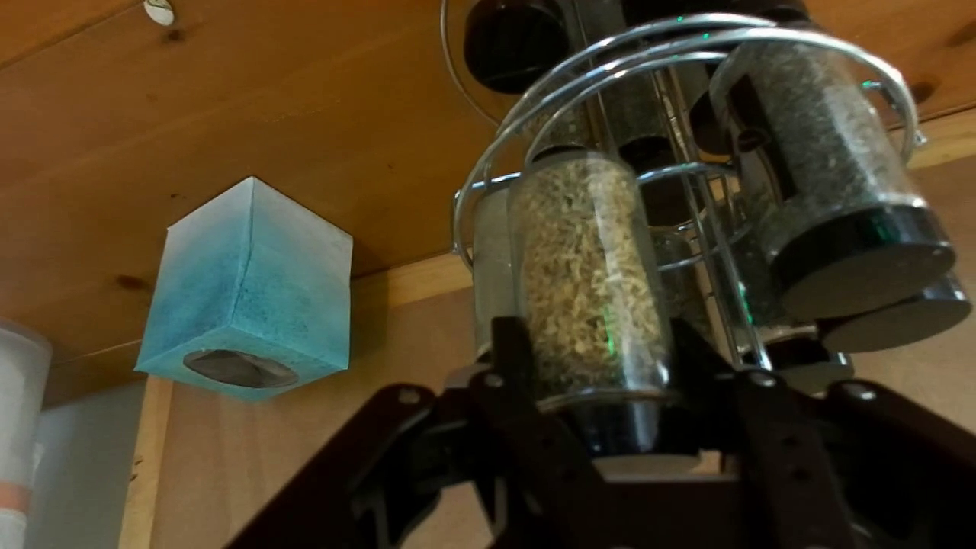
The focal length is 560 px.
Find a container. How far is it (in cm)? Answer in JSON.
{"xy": [588, 280], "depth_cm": 14.7}
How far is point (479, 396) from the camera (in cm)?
11.8
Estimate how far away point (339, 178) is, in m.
0.443
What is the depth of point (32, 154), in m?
0.397
